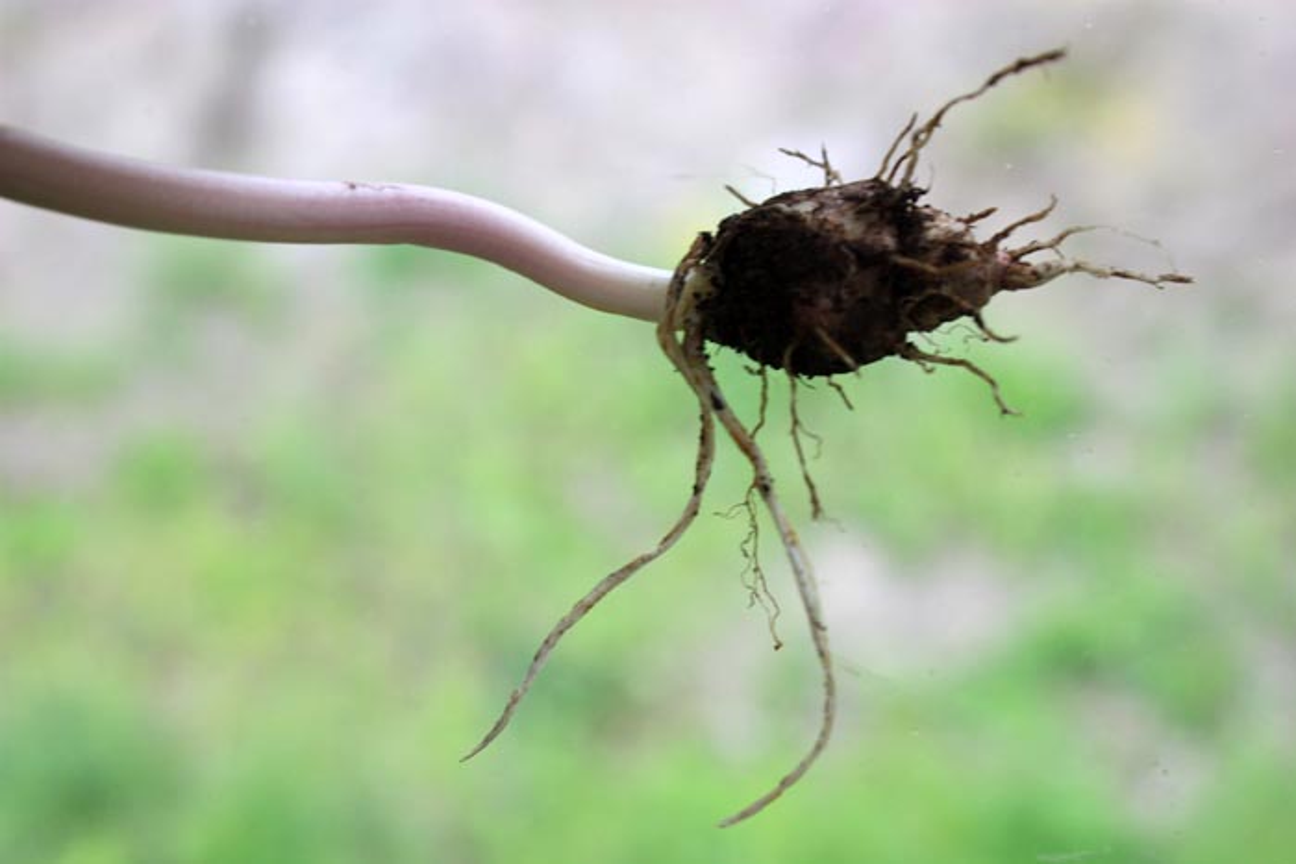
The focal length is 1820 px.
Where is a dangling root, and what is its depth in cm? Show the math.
Location: (765, 485)
Edges: (687, 258), (815, 757)
Size in the image = √((815 - 687)² + (757 - 258)²) = 515 px
True size ≈ 4.7 cm
Depth = focal length × true size / size in the image = 1820 × 4.7 / 515 = 16.6 cm
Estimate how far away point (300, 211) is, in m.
0.158
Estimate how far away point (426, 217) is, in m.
0.163
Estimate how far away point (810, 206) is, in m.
0.160
